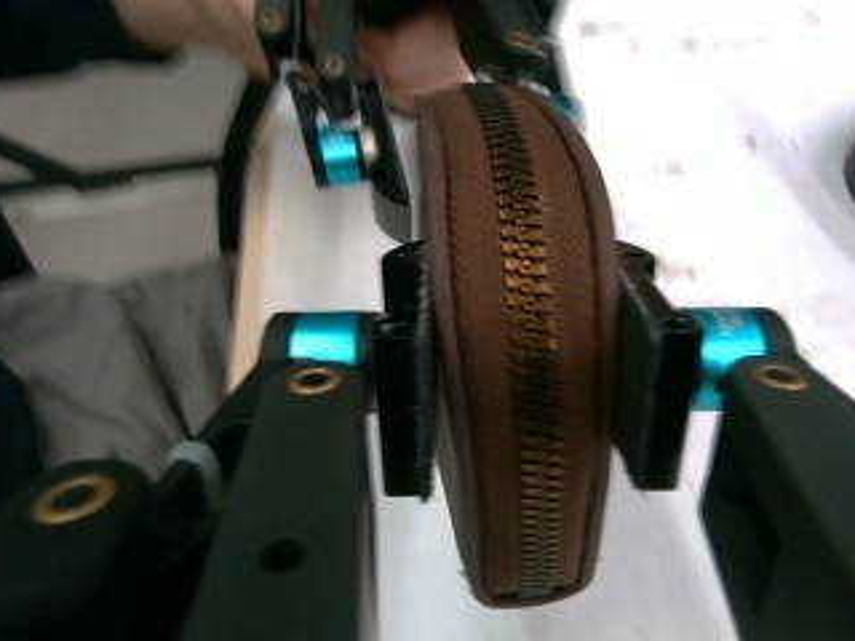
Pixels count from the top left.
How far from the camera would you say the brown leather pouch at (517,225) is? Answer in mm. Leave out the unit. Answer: 86
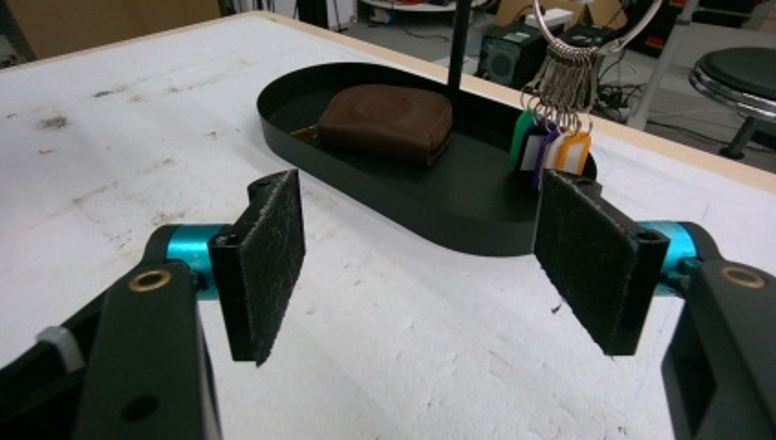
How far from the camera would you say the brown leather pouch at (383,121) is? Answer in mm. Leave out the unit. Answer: 325
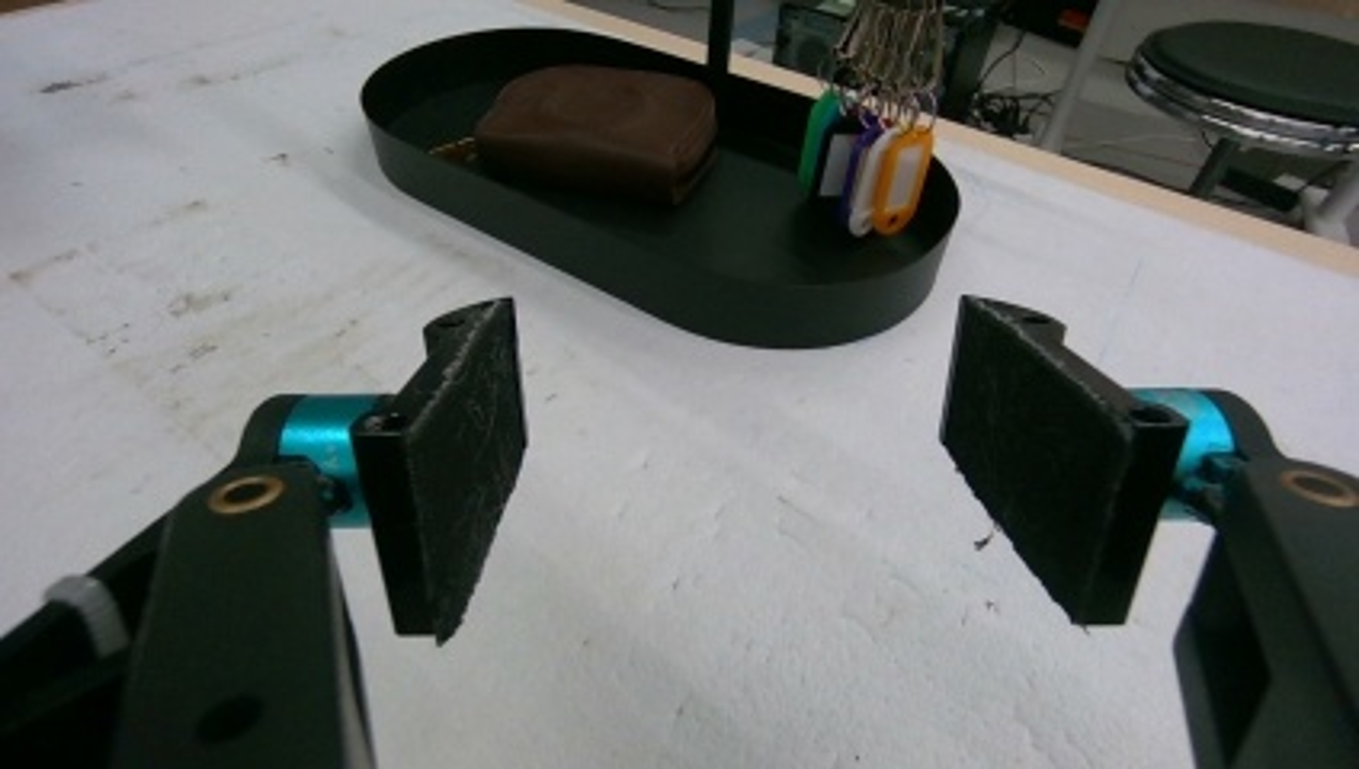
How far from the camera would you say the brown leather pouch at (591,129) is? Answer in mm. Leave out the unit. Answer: 318
